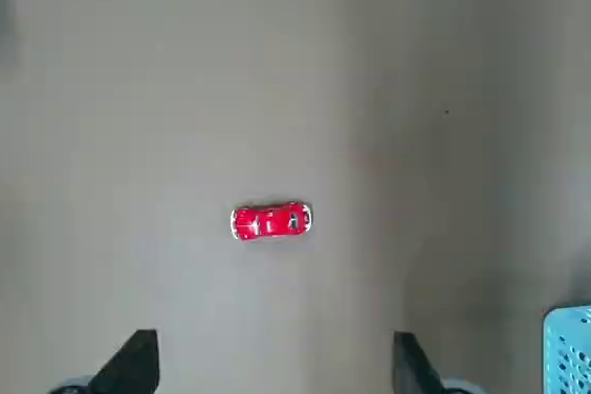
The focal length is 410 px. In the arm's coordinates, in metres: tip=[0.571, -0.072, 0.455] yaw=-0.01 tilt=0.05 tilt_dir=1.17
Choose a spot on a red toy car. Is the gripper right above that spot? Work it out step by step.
Red toy car: pixel (289, 219)
Where the gripper would land: (293, 218)
Error right in the image: about -0.005 m
Error up in the image: about -0.001 m
Image right, in the arm's axes = (cos(yaw), sin(yaw)) = (cos(-0.01), sin(-0.01)) = (1.000, -0.010)
Image up, in the arm's axes = (-sin(yaw), cos(yaw)) = (0.010, 1.000)
Move = error right * image right + error up * image up = -0.005 * (1.000, -0.010) + (-0.001) * (0.010, 1.000) = (-0.005, -0.001) m
Target = tip + move = (0.571, -0.072) + (-0.005, -0.001) = (0.566, -0.073) m
Length of the move = sqrt((-0.005)^2 + (-0.001)^2) = 0.005 m
Lined up (within 0.02 m)? 0.005 < 0.02, so yes
